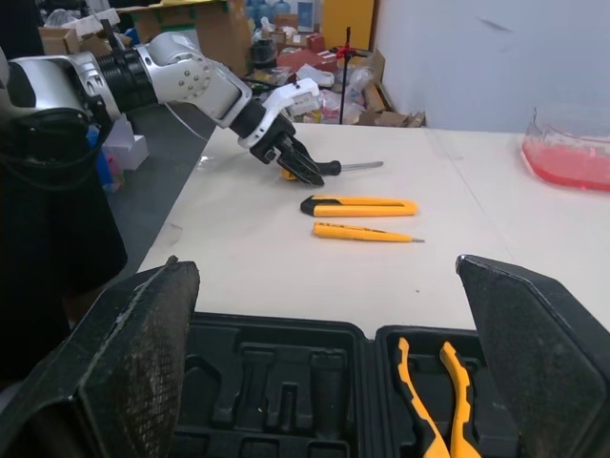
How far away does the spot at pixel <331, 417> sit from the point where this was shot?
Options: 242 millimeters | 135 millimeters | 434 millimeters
242 millimeters
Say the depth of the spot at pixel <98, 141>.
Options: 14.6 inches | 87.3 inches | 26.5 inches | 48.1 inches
14.6 inches
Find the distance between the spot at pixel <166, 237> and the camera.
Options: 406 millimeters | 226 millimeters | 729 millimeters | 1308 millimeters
406 millimeters
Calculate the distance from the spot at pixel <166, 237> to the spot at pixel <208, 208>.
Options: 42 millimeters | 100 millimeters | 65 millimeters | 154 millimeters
65 millimeters
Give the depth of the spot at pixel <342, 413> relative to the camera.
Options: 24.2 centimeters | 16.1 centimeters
24.2 centimeters
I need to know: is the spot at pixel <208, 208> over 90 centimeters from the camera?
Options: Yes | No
No
